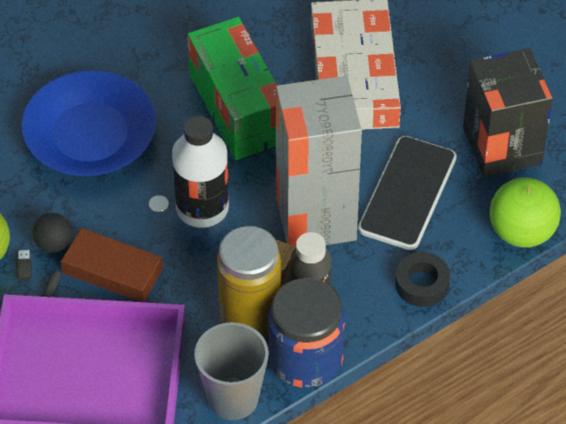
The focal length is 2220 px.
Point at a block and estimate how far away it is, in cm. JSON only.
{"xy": [111, 265], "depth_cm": 235.3}
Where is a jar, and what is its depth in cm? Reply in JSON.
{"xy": [248, 276], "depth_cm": 222.3}
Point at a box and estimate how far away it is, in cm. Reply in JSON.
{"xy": [317, 159], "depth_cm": 227.1}
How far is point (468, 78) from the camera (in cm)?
242.0
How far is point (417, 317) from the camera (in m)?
2.343
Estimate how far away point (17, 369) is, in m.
2.302
